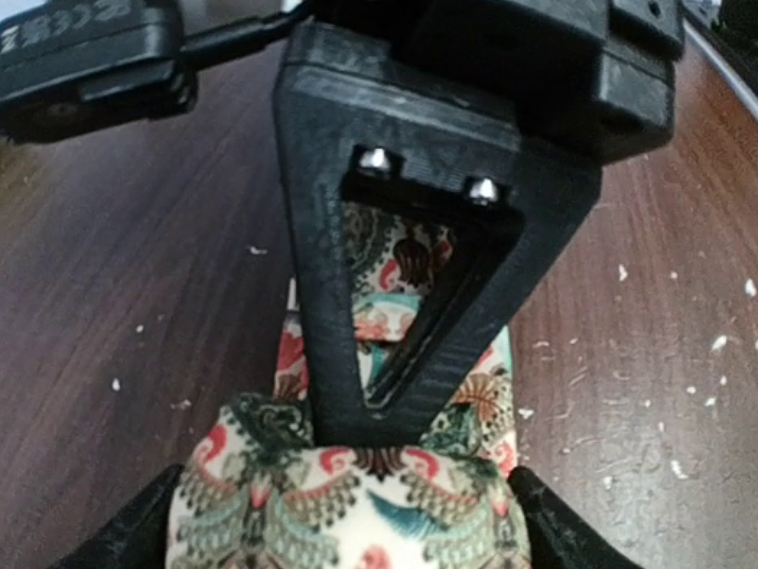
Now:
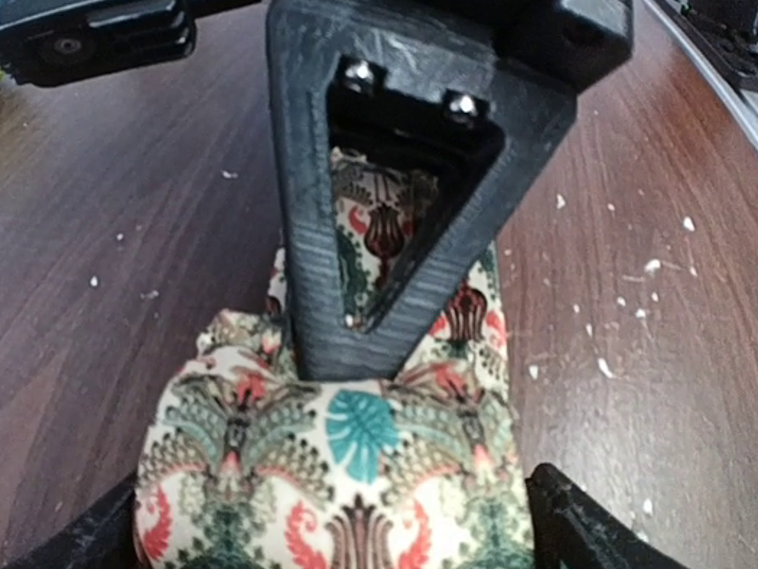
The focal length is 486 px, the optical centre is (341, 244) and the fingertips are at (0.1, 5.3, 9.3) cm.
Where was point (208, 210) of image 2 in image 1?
[237, 296]
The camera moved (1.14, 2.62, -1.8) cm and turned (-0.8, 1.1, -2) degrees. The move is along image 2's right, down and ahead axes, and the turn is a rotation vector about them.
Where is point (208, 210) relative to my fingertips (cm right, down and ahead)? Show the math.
Match in image 1: (237, 296)
Lens distortion: small
Without the rotation = (237, 296) rotated by (0.8, -1.1, 2) degrees = (226, 286)
Shift in y = 286 - 210 = 76 px
Pixels from centre = 286 - 244 = 42 px
Depth = (focal length * move down - pixels from centre * move ahead) / shift = (486 * 2.62 - 42 * (-1.8)) / 76 = (1273.32 - (-75.6)) / 76 = 1348.92 / 76 = 17.7 cm
Right of the camera = (x - centre x) * depth / focal length = (208 - 341) * 17.7 / 486 = -4.8 cm
Down from the camera = (y - centre y) * depth / focal length = (210 - 244) * 17.7 / 486 = -1.2 cm
From the fingertips = (right, down, depth) - fingertips = (-4.8, -1.2, 17.7) - (0.1, 5.3, 9.3) = (-4.9, -6.5, 8.4) cm
Would the fingertips close on that exact spot? no
